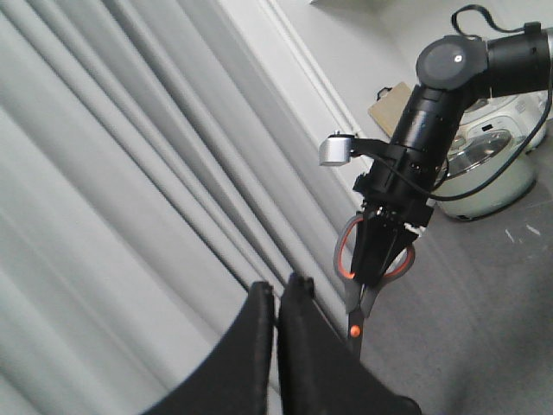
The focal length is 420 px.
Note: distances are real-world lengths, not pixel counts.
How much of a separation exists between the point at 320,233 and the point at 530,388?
0.521m

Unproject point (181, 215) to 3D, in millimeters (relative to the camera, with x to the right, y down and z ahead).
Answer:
(-179, 47, 796)

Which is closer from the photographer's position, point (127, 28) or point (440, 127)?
point (440, 127)

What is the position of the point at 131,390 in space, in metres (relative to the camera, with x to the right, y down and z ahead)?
(-0.213, 0.294, 0.632)

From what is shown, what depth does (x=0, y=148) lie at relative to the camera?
61.9 cm

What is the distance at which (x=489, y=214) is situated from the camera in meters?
1.076

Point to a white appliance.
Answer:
(487, 164)

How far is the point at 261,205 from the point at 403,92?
0.770 metres

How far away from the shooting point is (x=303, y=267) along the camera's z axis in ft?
3.128

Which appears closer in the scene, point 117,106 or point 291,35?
point 117,106

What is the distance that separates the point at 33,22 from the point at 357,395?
2.576 ft

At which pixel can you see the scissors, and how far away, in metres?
(354,297), 0.425 metres

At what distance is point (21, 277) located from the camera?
590mm

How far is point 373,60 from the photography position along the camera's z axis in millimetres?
1380

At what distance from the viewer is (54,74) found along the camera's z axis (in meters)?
0.681

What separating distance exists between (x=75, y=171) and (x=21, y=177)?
3.10 inches

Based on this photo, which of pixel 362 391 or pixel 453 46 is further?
pixel 453 46

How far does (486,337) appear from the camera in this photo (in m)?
0.706

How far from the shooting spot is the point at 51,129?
0.671 m
